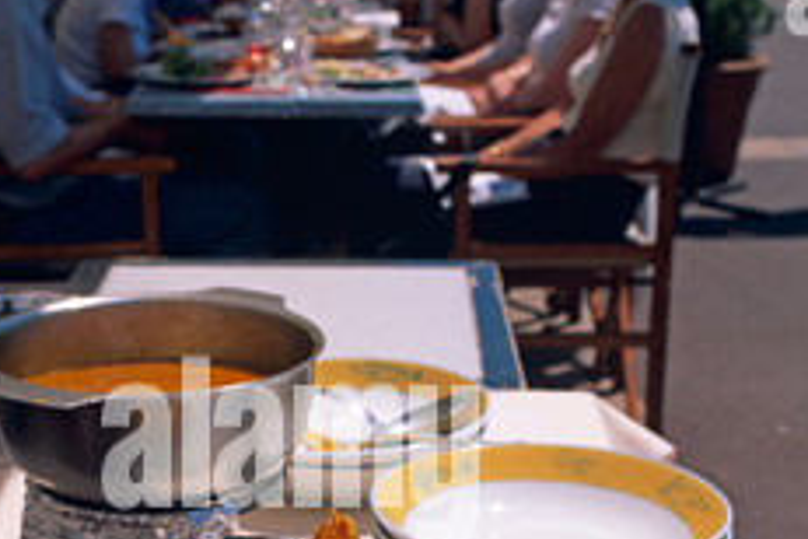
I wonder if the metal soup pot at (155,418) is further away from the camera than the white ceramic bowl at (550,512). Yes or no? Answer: no
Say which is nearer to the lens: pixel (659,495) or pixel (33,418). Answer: That would be pixel (33,418).
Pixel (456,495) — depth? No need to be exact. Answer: 1.9 metres or so.
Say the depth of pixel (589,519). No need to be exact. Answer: Somewhere near 1.9 metres.
